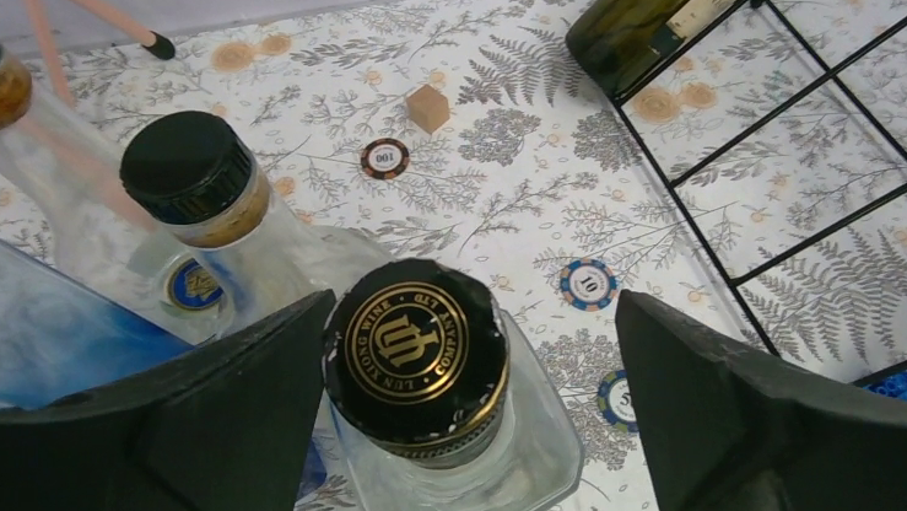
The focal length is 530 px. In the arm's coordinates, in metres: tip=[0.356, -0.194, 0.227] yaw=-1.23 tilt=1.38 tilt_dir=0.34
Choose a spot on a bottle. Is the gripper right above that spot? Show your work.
Bottle: pixel (30, 136)
Going straight down, the gripper lands at: (479, 430)
Error right in the picture: about -0.145 m
Error up in the picture: about 0.055 m
Picture right, in the arm's axes = (cos(yaw), sin(yaw)) = (cos(-1.23), sin(-1.23)) = (0.334, -0.942)
Picture up, in the arm's axes = (-sin(yaw), cos(yaw)) = (0.942, 0.334)
Move = error right * picture right + error up * picture up = -0.145 * (0.334, -0.942) + 0.055 * (0.942, 0.334) = (0.003, 0.155) m
Target = tip + move = (0.356, -0.194) + (0.003, 0.155) = (0.359, -0.039) m
Length of the move = sqrt(0.003^2 + 0.155^2) = 0.155 m
Lined up (within 0.02 m)? 0.155 >= 0.02, so no
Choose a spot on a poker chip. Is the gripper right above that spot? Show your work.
Poker chip: pixel (383, 157)
Going straight down, the gripper lands at: (479, 430)
Error right in the picture: about -0.080 m
Error up in the picture: about 0.211 m
Picture right, in the arm's axes = (cos(yaw), sin(yaw)) = (cos(-1.23), sin(-1.23)) = (0.334, -0.942)
Picture up, in the arm's axes = (-sin(yaw), cos(yaw)) = (0.942, 0.334)
Move = error right * picture right + error up * picture up = -0.080 * (0.334, -0.942) + 0.211 * (0.942, 0.334) = (0.172, 0.146) m
Target = tip + move = (0.356, -0.194) + (0.172, 0.146) = (0.528, -0.048) m
Length of the move = sqrt(0.172^2 + 0.146^2) = 0.226 m
Lined up (within 0.02 m)? 0.226 >= 0.02, so no
